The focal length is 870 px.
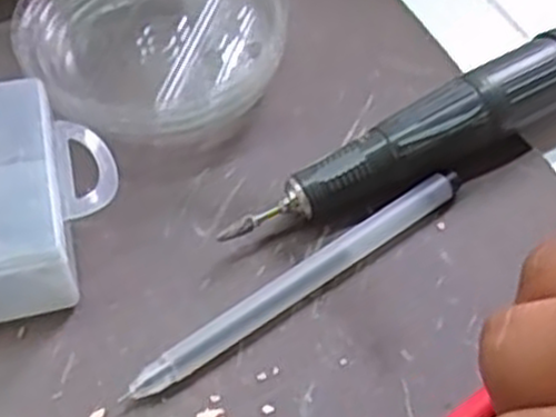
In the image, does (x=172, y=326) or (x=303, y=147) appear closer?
(x=172, y=326)

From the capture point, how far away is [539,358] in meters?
0.164

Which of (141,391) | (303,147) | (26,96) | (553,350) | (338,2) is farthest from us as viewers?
(338,2)

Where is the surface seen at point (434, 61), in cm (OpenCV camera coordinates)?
(6.0, -5.7, 33.3)

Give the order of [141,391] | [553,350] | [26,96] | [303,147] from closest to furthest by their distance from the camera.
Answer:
[553,350] → [141,391] → [26,96] → [303,147]

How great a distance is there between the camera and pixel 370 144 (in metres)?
0.285

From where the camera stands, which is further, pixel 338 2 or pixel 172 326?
pixel 338 2

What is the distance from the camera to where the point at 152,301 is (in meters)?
0.275

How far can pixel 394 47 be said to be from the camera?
339 millimetres

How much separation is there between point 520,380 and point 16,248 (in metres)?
0.151

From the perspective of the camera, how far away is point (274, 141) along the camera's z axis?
315 mm

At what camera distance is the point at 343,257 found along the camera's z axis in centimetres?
28.0

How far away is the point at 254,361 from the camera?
0.861 ft

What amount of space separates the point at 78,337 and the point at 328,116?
0.121 meters

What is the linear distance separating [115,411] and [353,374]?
7.0 cm

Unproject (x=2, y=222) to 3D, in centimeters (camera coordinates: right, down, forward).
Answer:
(-8.0, 0.4, 26.0)

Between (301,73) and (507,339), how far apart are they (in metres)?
0.185

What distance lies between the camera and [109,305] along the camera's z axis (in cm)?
27.4

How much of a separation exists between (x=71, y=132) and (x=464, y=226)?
132mm

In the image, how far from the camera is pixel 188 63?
32.1 centimetres

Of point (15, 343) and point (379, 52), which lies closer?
point (15, 343)

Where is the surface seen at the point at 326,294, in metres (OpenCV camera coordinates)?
(0.015, 0.027, 0.276)

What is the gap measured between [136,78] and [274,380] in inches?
4.95
